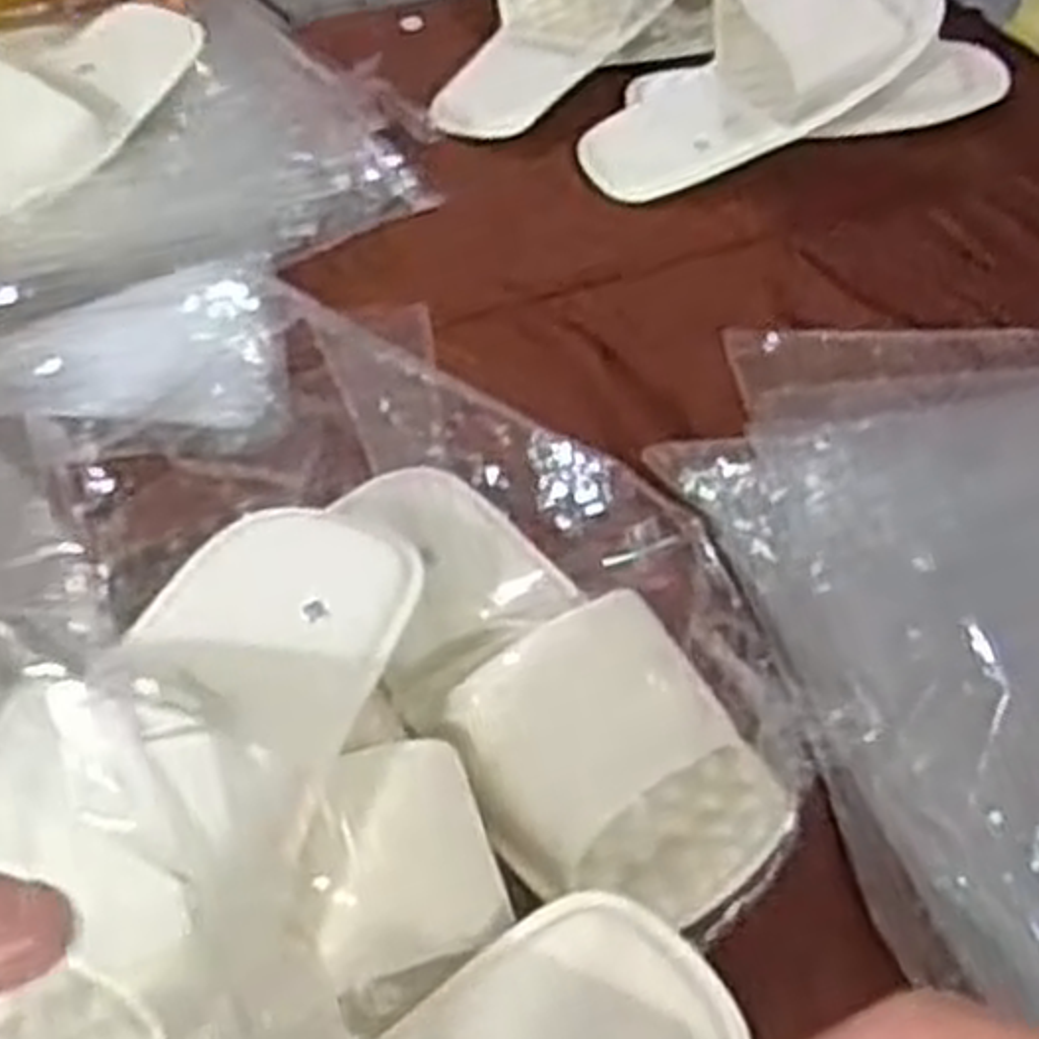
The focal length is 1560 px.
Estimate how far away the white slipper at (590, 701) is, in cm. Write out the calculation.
Opposite edges: (374, 476), (719, 923)
Actual span across the view ~ 20.8 cm
Span in pixels = sqrt((719 - 374)**2 + (923 - 476)**2) = 565 px
Depth = focal length * actual span / span in pixels = 1560 * 20.8 / 565 = 57.4 cm
